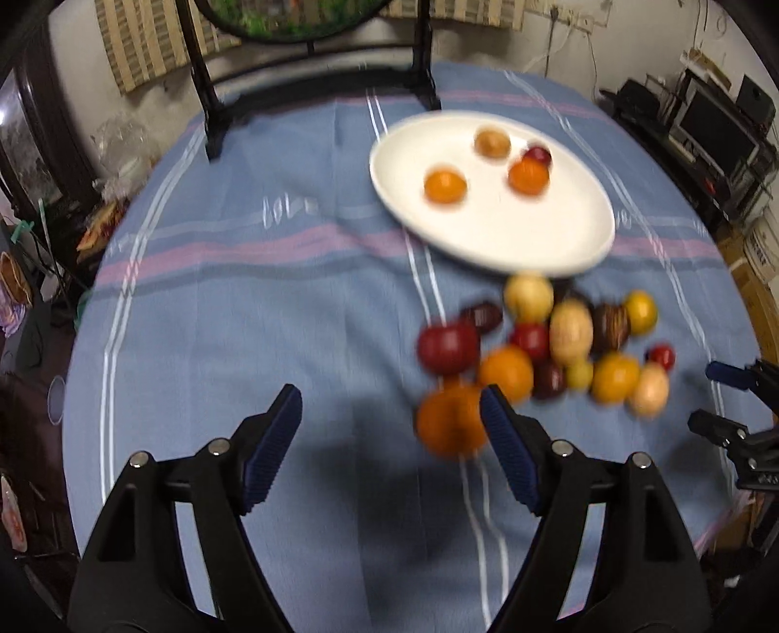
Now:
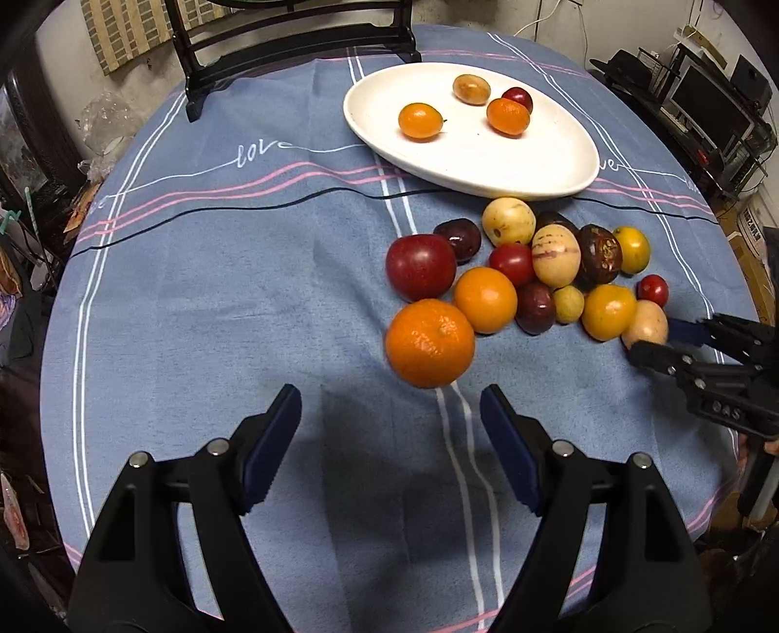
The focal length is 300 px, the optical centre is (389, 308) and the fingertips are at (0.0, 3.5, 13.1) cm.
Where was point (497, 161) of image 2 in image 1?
[518, 230]
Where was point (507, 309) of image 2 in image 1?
[525, 389]
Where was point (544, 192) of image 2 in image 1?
[562, 264]
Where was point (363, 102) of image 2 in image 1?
[389, 163]
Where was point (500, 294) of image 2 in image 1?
[520, 377]
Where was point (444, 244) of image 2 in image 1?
[471, 331]
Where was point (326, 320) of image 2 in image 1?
[360, 394]
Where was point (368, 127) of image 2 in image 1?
[394, 192]
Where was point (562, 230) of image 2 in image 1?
[578, 307]
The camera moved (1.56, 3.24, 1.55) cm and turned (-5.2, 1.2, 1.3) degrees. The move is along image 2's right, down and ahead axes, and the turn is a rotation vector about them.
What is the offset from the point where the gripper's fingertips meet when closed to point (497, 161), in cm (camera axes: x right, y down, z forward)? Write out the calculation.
Match in image 1: (518, 230)
Lens distortion: too large to triangulate
Depth ~ 23.5 cm
Right of the camera ~ 9.8 cm
Down from the camera ~ -13.4 cm
From the fingertips = (right, down, depth) - fingertips = (9.8, -13.4, 23.5) - (0.0, 3.5, 13.1) = (9.8, -16.9, 10.4) cm
If I closed now, would that point be between the fingertips? no
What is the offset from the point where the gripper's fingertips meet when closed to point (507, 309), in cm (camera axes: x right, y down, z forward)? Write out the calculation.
Match in image 1: (525, 389)
Lens distortion: too large to triangulate
Depth ~ 15.8 cm
Right of the camera ~ 6.6 cm
Down from the camera ~ 0.1 cm
From the fingertips = (right, down, depth) - fingertips = (6.6, 0.1, 15.8) - (0.0, 3.5, 13.1) = (6.6, -3.4, 2.7) cm
If I closed now, would that point be between the fingertips? no
